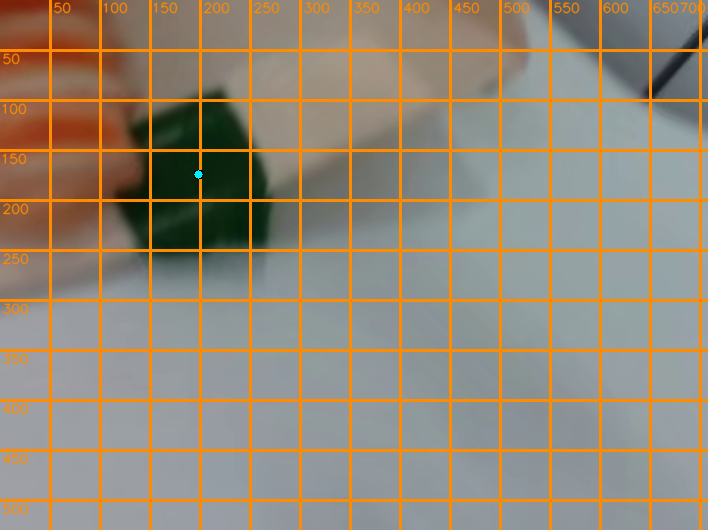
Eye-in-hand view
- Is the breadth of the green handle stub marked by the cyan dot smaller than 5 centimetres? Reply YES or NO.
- YES
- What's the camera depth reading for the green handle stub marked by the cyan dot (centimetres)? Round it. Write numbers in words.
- Thirty centimetres
